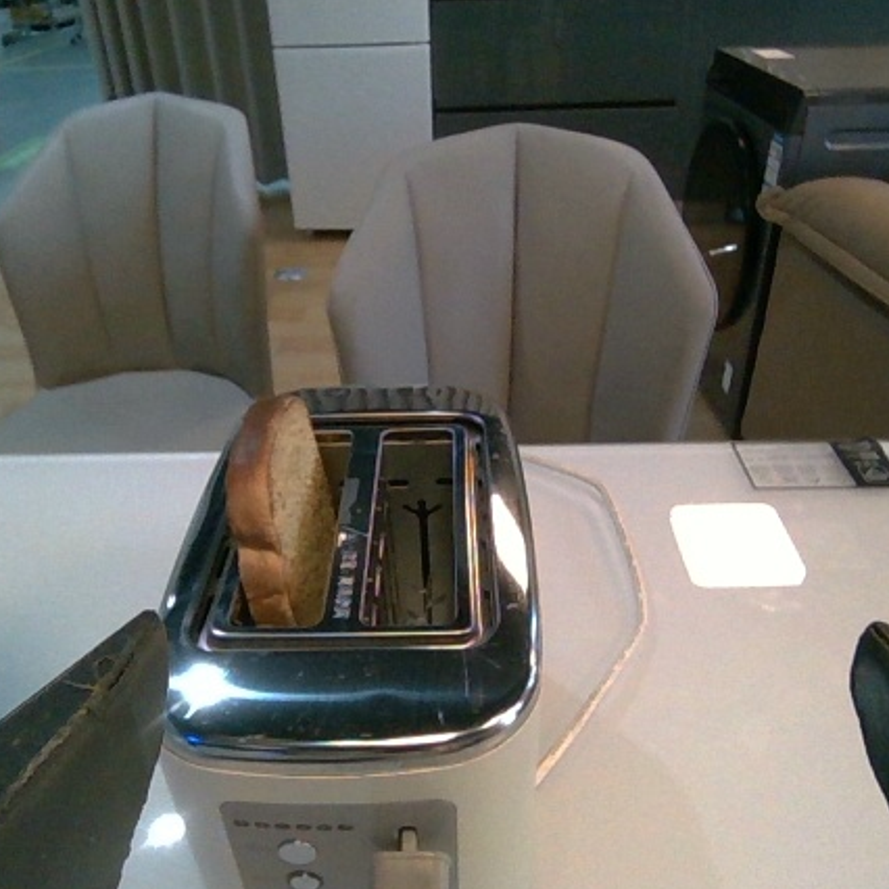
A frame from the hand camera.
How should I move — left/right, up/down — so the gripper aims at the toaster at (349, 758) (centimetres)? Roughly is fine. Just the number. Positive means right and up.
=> -4, -15
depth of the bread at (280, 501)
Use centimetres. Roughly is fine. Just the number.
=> 35
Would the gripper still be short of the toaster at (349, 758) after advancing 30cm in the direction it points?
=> no
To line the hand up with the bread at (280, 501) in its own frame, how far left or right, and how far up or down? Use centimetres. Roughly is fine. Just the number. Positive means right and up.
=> -8, -12
